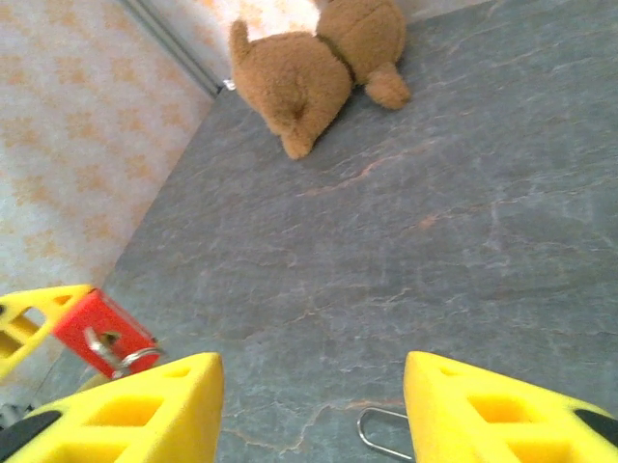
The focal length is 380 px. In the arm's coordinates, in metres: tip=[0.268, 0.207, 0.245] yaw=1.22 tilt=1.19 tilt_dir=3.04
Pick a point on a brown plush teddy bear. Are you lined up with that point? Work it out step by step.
Brown plush teddy bear: pixel (296, 77)
Going straight down, the gripper lands at: (495, 462)
Gap right in the image ≈ -0.099 m
Gap up in the image ≈ 0.397 m
Image right, in the arm's axes = (cos(yaw), sin(yaw)) = (cos(1.22), sin(1.22)) = (0.344, 0.939)
Image up, in the arm's axes = (-sin(yaw), cos(yaw)) = (-0.939, 0.344)
Move = gap right * image right + gap up * image up = -0.099 * (0.344, 0.939) + 0.397 * (-0.939, 0.344) = (-0.407, 0.044) m
Goal = tip + move = (0.268, 0.207) + (-0.407, 0.044) = (-0.139, 0.251) m
Distance to move = sqrt((-0.407)^2 + 0.044^2) = 0.409 m
Lined up (within 0.02 m)? 0.409 >= 0.02, so no
